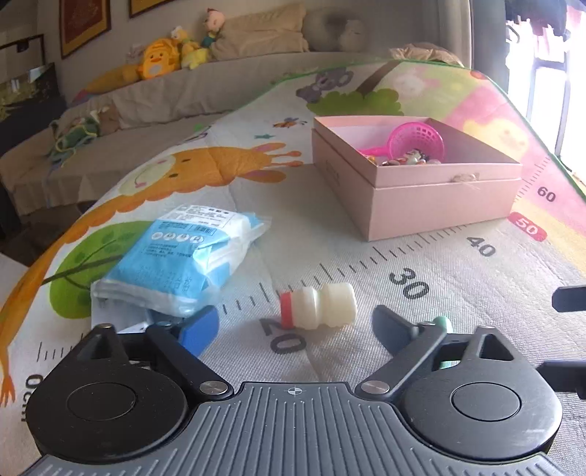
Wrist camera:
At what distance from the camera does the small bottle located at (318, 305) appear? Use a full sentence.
In camera coordinates, the small bottle located at (318, 305) has a depth of 0.151 meters.
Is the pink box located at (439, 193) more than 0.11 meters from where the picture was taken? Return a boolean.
true
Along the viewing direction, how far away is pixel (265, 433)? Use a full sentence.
In this image, the depth of pixel (265, 433) is roughly 0.044 meters.
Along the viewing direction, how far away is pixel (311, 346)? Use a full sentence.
The distance between the lens and pixel (311, 346) is 0.152 meters.
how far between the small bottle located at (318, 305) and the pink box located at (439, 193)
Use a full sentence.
The estimated distance from the pink box located at (439, 193) to the small bottle located at (318, 305) is 0.149 meters.
